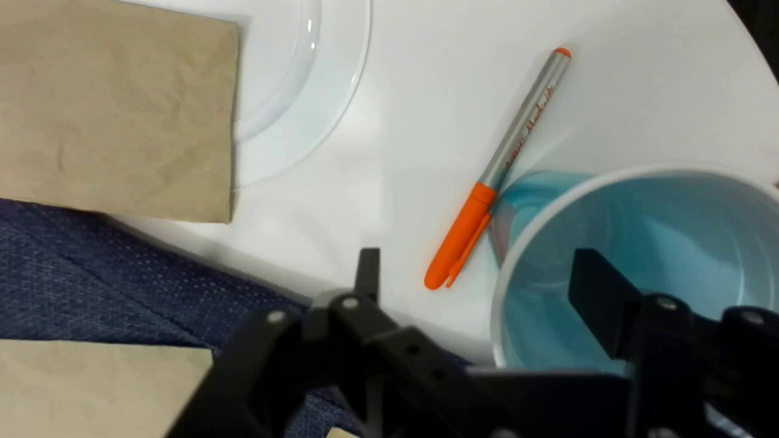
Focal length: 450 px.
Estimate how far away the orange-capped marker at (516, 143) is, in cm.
23.2
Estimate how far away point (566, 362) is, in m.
0.203
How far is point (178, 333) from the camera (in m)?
0.262
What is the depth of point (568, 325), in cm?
23.3
